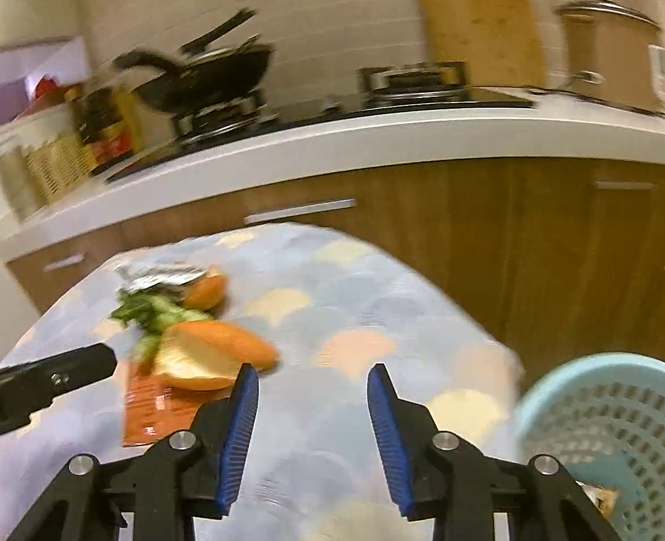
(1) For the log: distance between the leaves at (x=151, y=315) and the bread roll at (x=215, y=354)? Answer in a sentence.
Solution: The 3D distance between the leaves at (x=151, y=315) and the bread roll at (x=215, y=354) comes to 7.3 centimetres.
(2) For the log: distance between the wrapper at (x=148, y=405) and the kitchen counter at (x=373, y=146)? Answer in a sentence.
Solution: The 3D distance between the wrapper at (x=148, y=405) and the kitchen counter at (x=373, y=146) comes to 35.5 centimetres.
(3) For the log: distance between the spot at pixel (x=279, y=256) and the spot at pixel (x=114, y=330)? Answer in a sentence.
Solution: The 3D distance between the spot at pixel (x=279, y=256) and the spot at pixel (x=114, y=330) comes to 20.2 centimetres.
